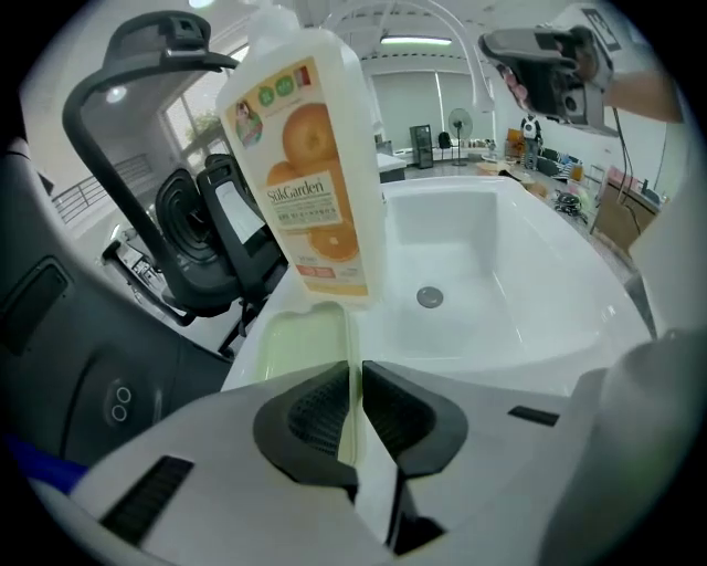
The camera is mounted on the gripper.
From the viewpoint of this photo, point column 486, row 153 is 332 cm away.
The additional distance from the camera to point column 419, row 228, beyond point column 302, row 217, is 28 cm.
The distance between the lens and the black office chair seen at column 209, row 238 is 38 cm.
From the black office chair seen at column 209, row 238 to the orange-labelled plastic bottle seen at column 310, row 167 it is 47 cm.
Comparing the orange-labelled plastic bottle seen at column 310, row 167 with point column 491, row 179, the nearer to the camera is the orange-labelled plastic bottle seen at column 310, row 167.
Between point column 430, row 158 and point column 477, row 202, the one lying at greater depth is point column 430, row 158.
